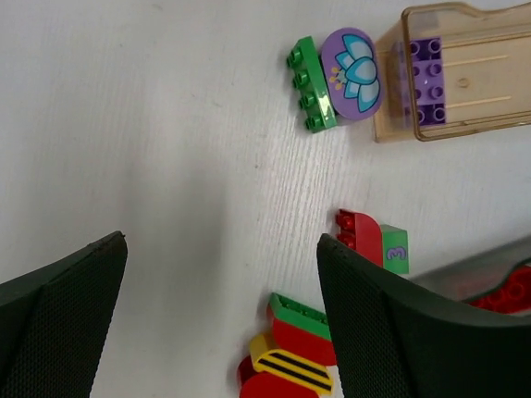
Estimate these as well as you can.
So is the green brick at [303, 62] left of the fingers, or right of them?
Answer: right
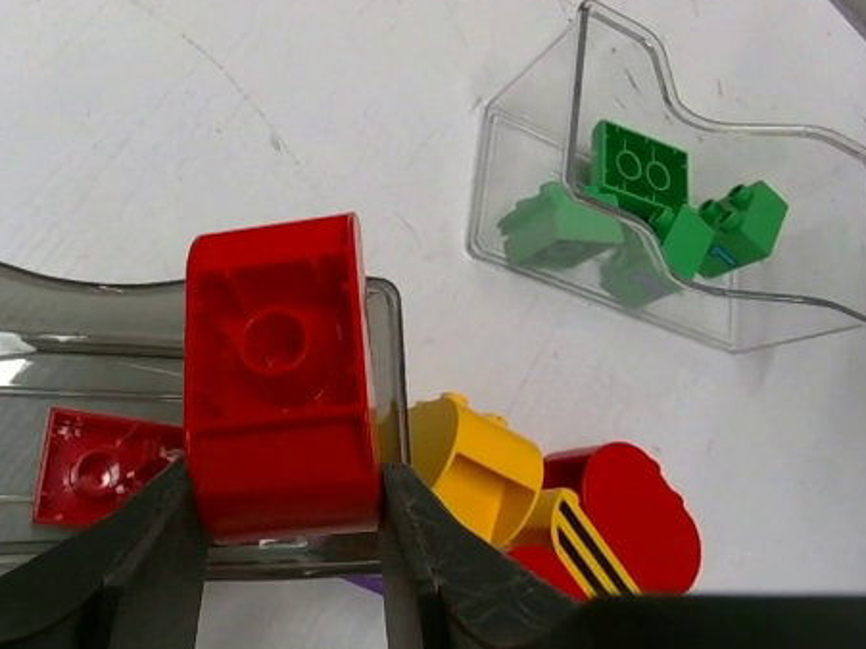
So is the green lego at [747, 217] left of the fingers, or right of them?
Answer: right
